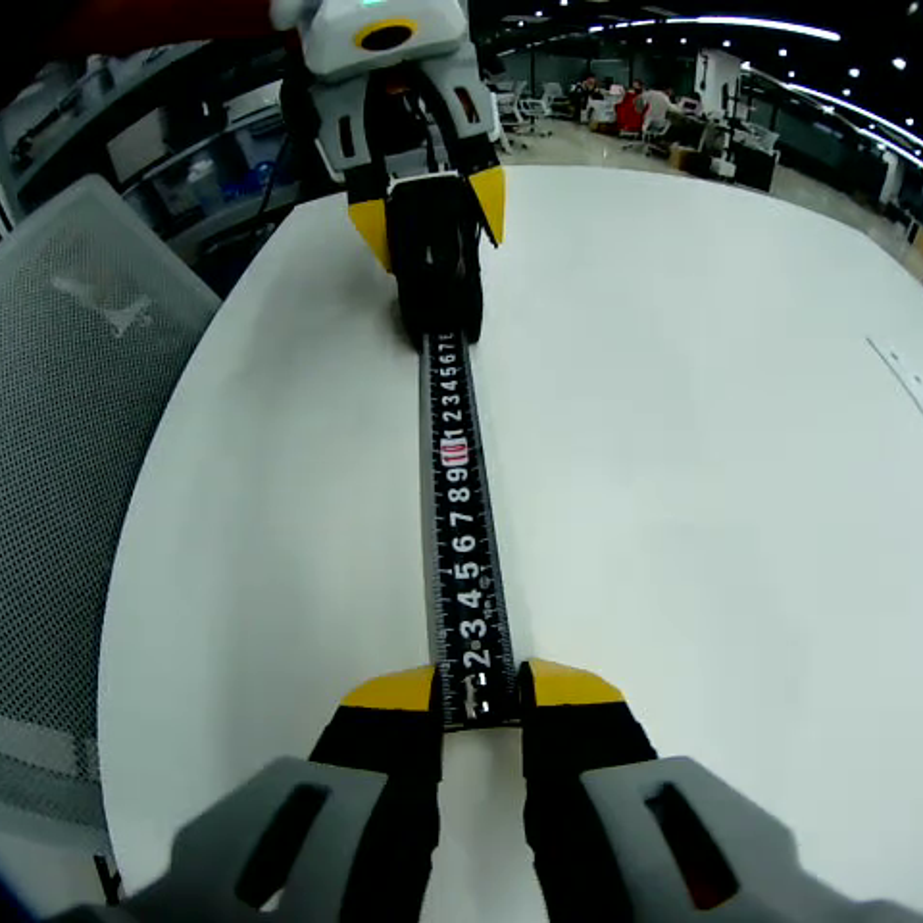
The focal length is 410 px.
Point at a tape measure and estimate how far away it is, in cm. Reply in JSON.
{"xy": [475, 664], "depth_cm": 11.3}
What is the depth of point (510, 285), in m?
0.257
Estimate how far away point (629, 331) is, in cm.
22.4
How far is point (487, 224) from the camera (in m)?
0.196
